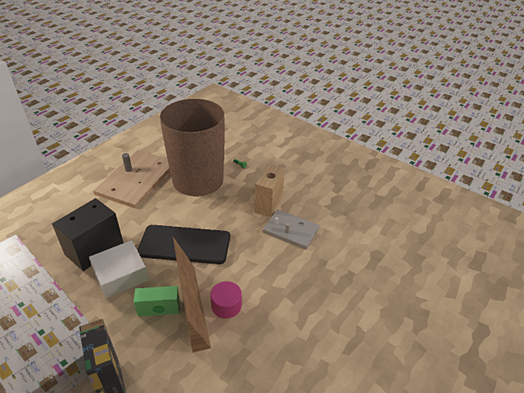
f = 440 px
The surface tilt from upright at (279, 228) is 90°.
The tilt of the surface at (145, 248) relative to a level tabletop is 0°.
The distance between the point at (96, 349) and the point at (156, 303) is 0.142 metres.
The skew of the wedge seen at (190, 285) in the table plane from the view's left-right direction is 75°.
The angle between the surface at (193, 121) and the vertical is 2°.
